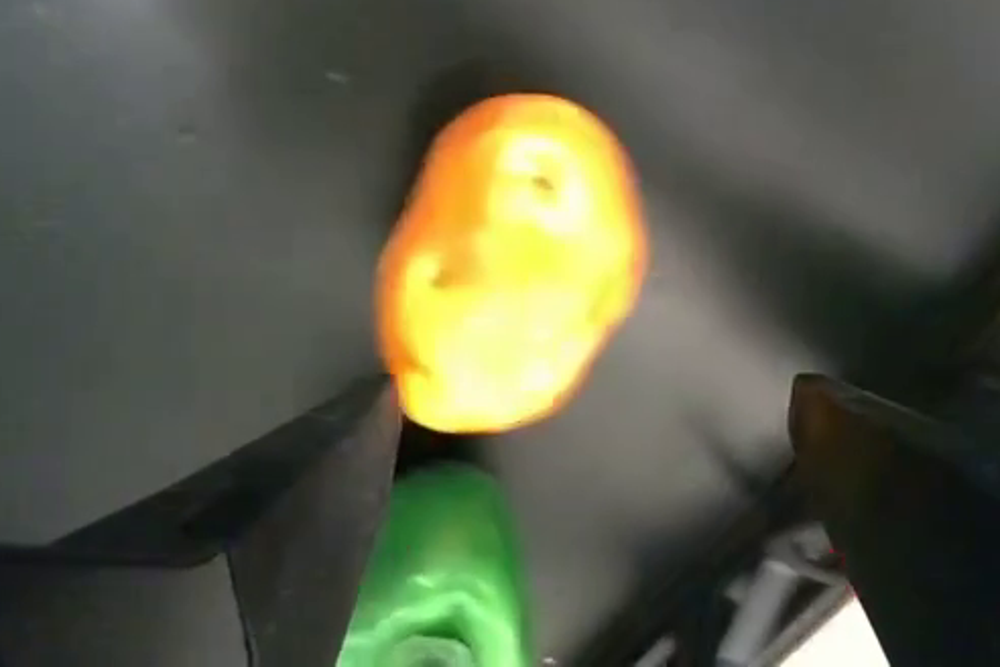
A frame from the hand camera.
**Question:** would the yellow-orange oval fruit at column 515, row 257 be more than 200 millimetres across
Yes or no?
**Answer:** No.

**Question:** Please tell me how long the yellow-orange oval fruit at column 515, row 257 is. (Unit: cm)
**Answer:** 9.4

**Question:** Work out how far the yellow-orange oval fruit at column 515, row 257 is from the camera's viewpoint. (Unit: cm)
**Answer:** 16.5

